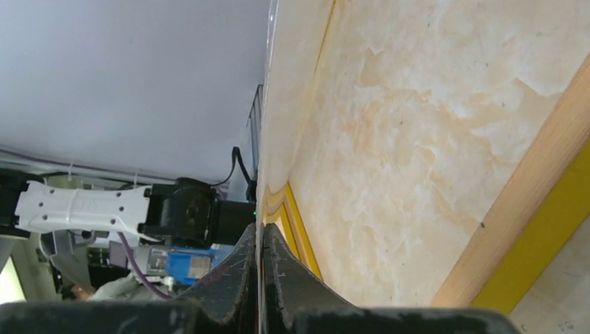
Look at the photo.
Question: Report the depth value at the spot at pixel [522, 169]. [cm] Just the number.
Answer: 12.1

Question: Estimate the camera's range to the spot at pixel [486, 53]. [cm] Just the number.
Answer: 17.1

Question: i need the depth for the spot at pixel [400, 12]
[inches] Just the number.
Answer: 9.8

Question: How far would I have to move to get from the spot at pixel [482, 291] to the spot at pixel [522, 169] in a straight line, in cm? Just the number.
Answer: 4.4

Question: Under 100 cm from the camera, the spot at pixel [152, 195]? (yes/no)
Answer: yes

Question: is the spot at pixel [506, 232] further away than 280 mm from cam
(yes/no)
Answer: no

